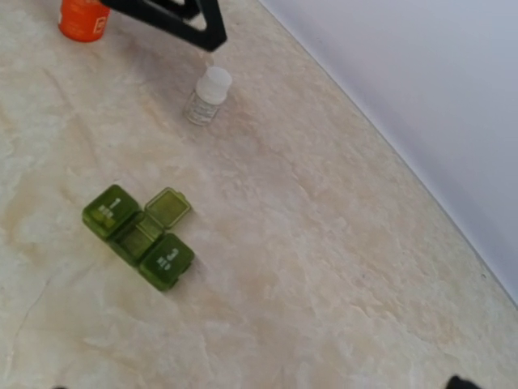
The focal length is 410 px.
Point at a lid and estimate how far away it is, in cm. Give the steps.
Location: (170, 206)
Endpoints: (156, 195), (180, 219)
Apparent span = √((180 − 156)² + (219 − 195)²) = 34 px
Actual span ≈ 2.8 cm
Distance = focal length × actual span ÷ apparent span = 410 × 2.8 ÷ 34 = 33.8 cm
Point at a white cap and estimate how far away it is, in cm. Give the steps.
Location: (213, 87)
Endpoints: (207, 101), (220, 68)
Apparent span = √((220 − 207)² + (101 − 68)²) = 35 px
Actual span ≈ 3.6 cm
Distance = focal length × actual span ÷ apparent span = 410 × 3.6 ÷ 35 = 42.2 cm
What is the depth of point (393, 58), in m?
0.593
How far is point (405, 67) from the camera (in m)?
0.586
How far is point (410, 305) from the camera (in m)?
0.447
